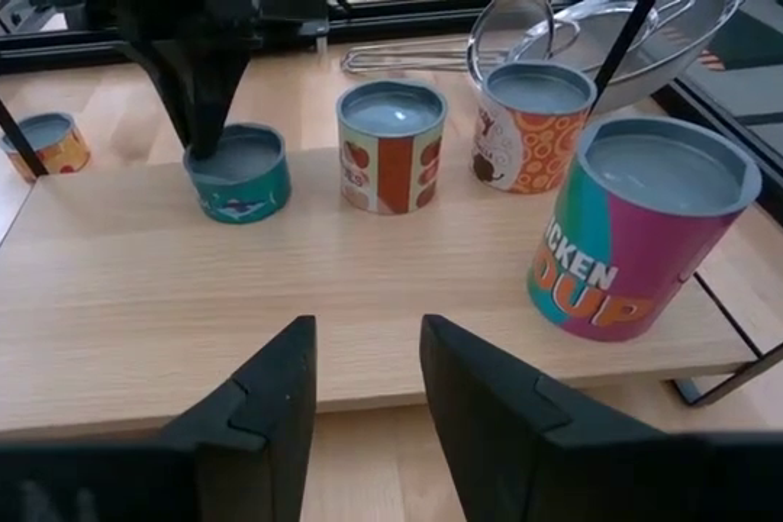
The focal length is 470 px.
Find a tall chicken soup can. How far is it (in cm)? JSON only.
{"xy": [644, 224], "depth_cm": 17.7}
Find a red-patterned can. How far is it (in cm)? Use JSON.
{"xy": [390, 145], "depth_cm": 25.8}
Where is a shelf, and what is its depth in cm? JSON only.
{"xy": [305, 305], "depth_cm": 25.6}
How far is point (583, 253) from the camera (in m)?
0.202
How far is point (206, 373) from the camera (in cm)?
23.0
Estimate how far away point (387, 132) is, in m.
0.257
